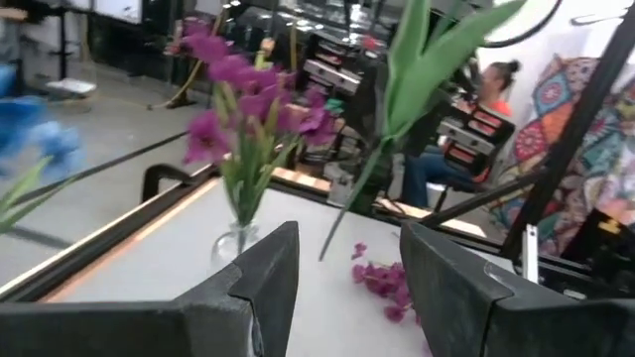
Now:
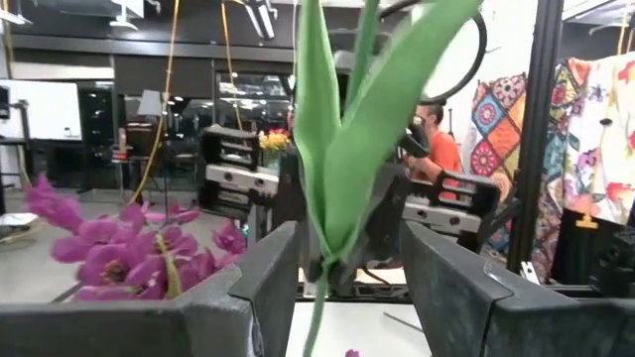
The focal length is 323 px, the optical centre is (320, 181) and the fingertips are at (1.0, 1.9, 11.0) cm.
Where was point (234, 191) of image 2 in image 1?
[319, 84]
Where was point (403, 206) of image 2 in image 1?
[439, 123]
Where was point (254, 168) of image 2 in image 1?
[339, 69]
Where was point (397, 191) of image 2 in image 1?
[439, 111]
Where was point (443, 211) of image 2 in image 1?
[468, 134]
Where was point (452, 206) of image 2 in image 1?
[477, 133]
